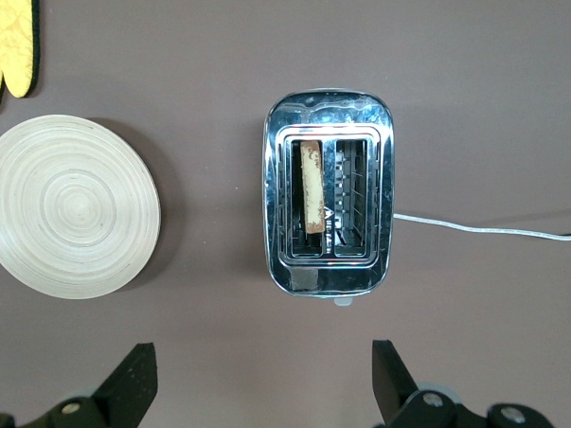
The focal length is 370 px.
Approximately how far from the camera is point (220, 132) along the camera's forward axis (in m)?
0.603

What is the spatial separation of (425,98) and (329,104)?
24.9 centimetres

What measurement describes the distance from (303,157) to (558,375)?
2.062 feet

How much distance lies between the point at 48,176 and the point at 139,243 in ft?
0.622

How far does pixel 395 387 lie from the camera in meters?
0.115

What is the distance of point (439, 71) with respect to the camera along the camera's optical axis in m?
0.572

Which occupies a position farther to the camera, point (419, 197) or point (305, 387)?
point (305, 387)

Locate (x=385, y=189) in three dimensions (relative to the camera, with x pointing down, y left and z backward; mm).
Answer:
(-29, -119, -433)

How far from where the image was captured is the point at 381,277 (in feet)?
1.464

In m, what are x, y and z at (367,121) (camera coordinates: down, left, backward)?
(-0.104, -0.093, -0.413)

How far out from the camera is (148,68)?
592 mm

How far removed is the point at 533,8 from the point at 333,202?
0.456 meters

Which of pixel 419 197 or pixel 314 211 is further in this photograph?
pixel 419 197

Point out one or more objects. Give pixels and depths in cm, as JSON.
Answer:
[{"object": "toaster", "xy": [330, 219], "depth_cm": 43.7}]

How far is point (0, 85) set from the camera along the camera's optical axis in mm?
595

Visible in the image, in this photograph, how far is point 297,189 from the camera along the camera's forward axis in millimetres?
459

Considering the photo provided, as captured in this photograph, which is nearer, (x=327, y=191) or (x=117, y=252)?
(x=327, y=191)

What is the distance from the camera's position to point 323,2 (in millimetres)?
564
